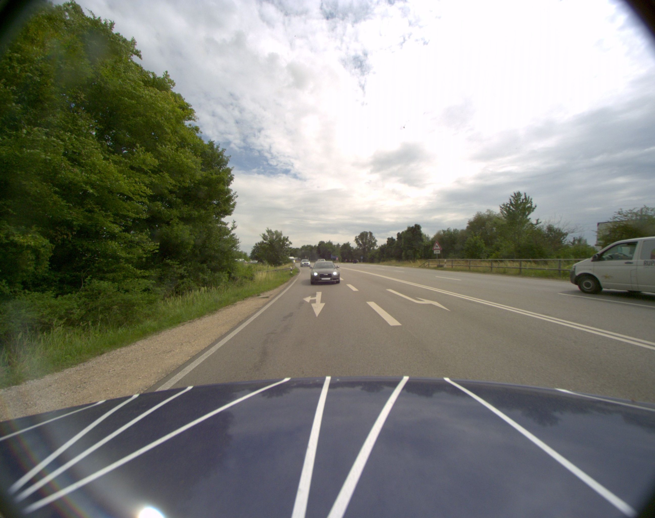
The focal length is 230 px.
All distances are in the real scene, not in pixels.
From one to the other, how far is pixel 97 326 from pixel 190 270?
176 inches

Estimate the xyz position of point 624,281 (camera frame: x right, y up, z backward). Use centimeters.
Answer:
(938, -63, -730)

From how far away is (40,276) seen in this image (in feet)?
20.8

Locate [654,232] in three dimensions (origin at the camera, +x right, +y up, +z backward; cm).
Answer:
(2178, 194, -1540)

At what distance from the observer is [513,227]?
2882 centimetres

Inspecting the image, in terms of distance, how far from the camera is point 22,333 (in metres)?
5.00

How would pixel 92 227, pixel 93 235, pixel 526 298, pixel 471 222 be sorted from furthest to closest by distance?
pixel 471 222 → pixel 526 298 → pixel 93 235 → pixel 92 227

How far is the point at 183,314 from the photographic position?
750 centimetres

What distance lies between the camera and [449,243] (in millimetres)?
52216

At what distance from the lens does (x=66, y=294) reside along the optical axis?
24.1 feet

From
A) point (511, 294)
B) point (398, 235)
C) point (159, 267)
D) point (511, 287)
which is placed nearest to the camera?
point (511, 294)

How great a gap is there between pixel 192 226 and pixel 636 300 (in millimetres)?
17182

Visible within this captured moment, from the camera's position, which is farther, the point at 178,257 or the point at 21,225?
the point at 178,257

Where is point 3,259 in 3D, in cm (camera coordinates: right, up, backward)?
(-730, 4, -516)

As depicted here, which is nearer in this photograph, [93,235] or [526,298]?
[93,235]

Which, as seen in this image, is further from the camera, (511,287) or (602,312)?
(511,287)

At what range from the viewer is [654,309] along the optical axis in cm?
639

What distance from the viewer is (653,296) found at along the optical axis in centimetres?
675

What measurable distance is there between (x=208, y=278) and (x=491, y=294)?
1308 centimetres

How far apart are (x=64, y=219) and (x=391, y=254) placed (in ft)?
225

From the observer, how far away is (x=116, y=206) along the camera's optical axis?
6.98 metres

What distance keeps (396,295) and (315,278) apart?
5582mm

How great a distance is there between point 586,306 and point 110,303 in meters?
14.2
